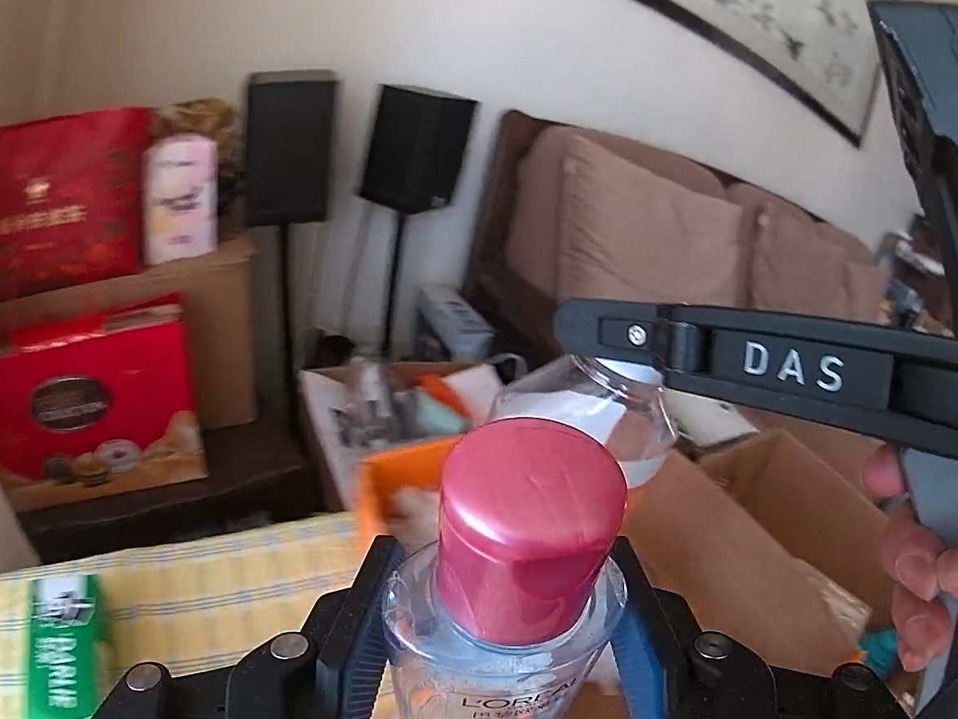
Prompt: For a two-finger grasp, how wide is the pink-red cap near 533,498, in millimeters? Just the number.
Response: 23

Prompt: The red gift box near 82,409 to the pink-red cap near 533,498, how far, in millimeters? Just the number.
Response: 627

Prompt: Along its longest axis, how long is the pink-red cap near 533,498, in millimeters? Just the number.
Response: 36

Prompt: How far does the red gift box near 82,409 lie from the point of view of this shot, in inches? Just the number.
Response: 17.7

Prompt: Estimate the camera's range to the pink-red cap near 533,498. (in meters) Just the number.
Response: 0.066

